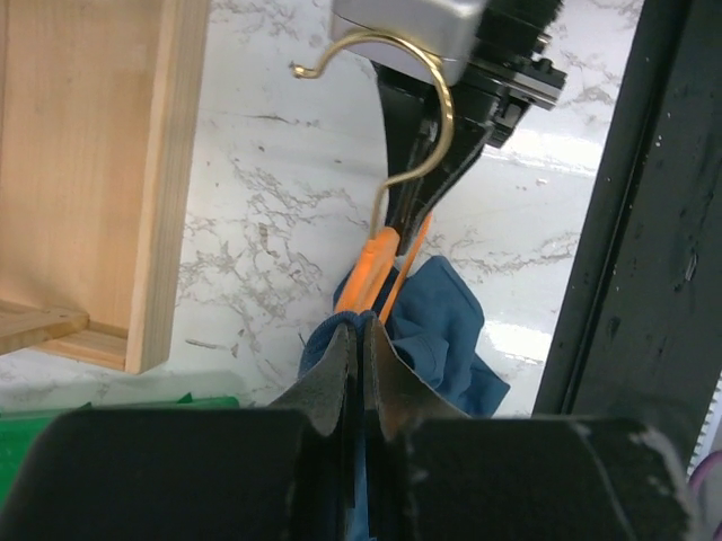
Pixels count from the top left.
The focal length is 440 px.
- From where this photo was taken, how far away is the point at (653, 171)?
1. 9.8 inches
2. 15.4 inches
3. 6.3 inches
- 2
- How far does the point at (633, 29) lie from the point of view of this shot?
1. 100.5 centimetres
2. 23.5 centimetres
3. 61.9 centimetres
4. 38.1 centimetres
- 4
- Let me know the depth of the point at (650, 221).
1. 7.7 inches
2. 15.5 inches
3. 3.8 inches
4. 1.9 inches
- 2
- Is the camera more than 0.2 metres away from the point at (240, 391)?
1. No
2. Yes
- 2
